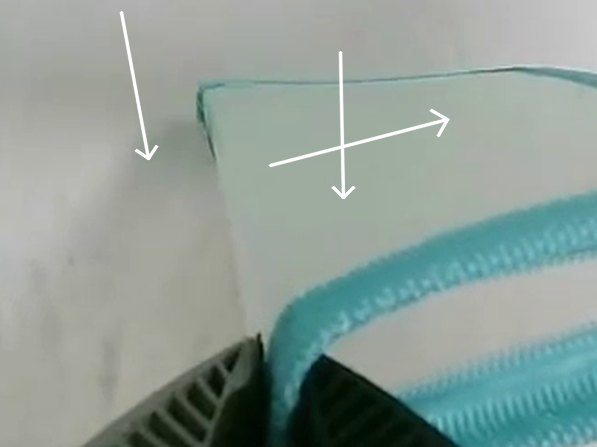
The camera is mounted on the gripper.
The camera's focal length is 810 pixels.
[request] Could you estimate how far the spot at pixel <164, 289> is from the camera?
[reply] From where the picture was taken, the spot at pixel <164, 289> is about 12.6 in away.
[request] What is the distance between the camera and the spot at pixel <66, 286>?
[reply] From the lens, the spot at pixel <66, 286> is about 12.4 in away.
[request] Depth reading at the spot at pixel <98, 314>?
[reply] The camera sees the spot at pixel <98, 314> at a depth of 12.4 in.
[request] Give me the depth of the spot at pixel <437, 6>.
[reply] The z-distance from the camera to the spot at pixel <437, 6> is 14.1 in.
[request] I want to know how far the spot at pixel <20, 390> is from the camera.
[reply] Measured from the camera, the spot at pixel <20, 390> is 12.1 in away.
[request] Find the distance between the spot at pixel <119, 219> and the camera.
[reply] Measured from the camera, the spot at pixel <119, 219> is 12.7 in away.
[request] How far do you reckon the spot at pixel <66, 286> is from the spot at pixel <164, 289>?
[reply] The actual distance between the spot at pixel <66, 286> and the spot at pixel <164, 289> is close to 1.5 in.
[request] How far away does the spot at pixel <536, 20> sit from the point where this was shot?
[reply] From the lens, the spot at pixel <536, 20> is about 14.3 in away.
